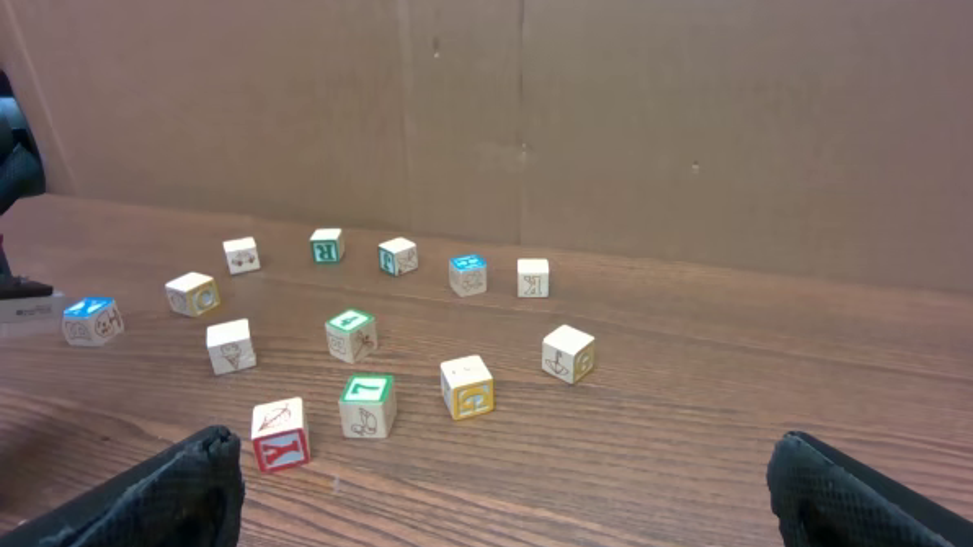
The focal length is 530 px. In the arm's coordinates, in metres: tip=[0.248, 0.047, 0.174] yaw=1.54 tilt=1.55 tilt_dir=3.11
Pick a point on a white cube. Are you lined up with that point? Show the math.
White cube: pixel (567, 361)
Spot straight below the gripper: below the picture
Gap right in the picture ≈ 0.038 m
Gap up in the picture ≈ 0.256 m
Picture right, in the arm's axes = (cos(yaw), sin(yaw)) = (cos(1.54), sin(1.54)) = (0.031, 1.000)
Picture up, in the arm's axes = (-sin(yaw), cos(yaw)) = (-1.000, 0.031)
Move = gap right × picture right + gap up × picture up = 0.038 × (0.031, 1.000) + 0.256 × (-1.000, 0.031) = (-0.255, 0.046) m
Goal = tip + move = (0.248, 0.047) + (-0.255, 0.046) = (-0.007, 0.093) m
Length of the move = √((-0.255)² + 0.046²) = 0.259 m
Lined up (within 0.02 m)? 0.259 ≥ 0.02, so no
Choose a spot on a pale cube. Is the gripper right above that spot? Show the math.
Pale cube: pixel (368, 397)
Spot straight below the gripper: below the picture
Gap right in the picture ≈ -0.096 m
Gap up in the picture ≈ 0.202 m
Picture right, in the arm's axes = (cos(yaw), sin(yaw)) = (cos(1.54), sin(1.54)) = (0.031, 1.000)
Picture up, in the arm's axes = (-sin(yaw), cos(yaw)) = (-1.000, 0.031)
Move = gap right × picture right + gap up × picture up = -0.096 × (0.031, 1.000) + 0.202 × (-1.000, 0.031) = (-0.205, -0.090) m
Goal = tip + move = (0.248, 0.047) + (-0.205, -0.090) = (0.043, -0.043) m
Length of the move = √((-0.205)² + (-0.090)²) = 0.224 m
Lined up (within 0.02 m)? 0.224 ≥ 0.02, so no
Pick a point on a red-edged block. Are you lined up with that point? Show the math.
Red-edged block: pixel (281, 453)
Spot straight below the gripper: below the picture
Gap right in the picture ≈ -0.143 m
Gap up in the picture ≈ 0.170 m
Picture right, in the arm's axes = (cos(yaw), sin(yaw)) = (cos(1.54), sin(1.54)) = (0.031, 1.000)
Picture up, in the arm's axes = (-sin(yaw), cos(yaw)) = (-1.000, 0.031)
Move = gap right × picture right + gap up × picture up = -0.143 × (0.031, 1.000) + 0.170 × (-1.000, 0.031) = (-0.174, -0.138) m
Goal = tip + move = (0.248, 0.047) + (-0.174, -0.138) = (0.074, -0.091) m
Length of the move = √((-0.174)² + (-0.138)²) = 0.222 m
Lined up (within 0.02 m)? 0.222 ≥ 0.02, so no
